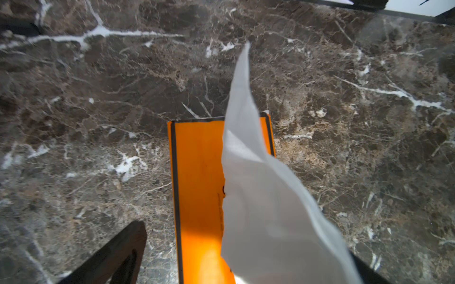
end effector aim correction toward the marble (centimeters; count right and down as positive) = [-12, -7]
